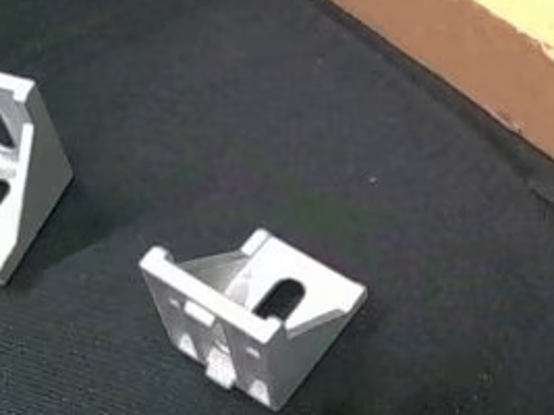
Operator: Looking at this photo, would you say the spot at (34,28) is nearer to the camera than the spot at (420,368)?
(A) No
(B) Yes
Robot: A
Operator: Is the spot at (384,19) nearer than 180 millimeters to the camera or not?
(A) Yes
(B) No
Robot: B
Operator: Guess how far the spot at (291,287) is from the lens.
(A) 122 millimeters
(B) 221 millimeters
Robot: B
Operator: How far off is the spot at (457,337) from whoever took this picture?
(A) 362 millimeters
(B) 619 millimeters
(C) 124 millimeters
(D) 212 millimeters
Robot: D
Operator: Please tell me the depth of the spot at (343,23) as seen from the camera.
(A) 282 millimeters
(B) 1088 millimeters
(C) 554 millimeters
(D) 144 millimeters
Robot: A
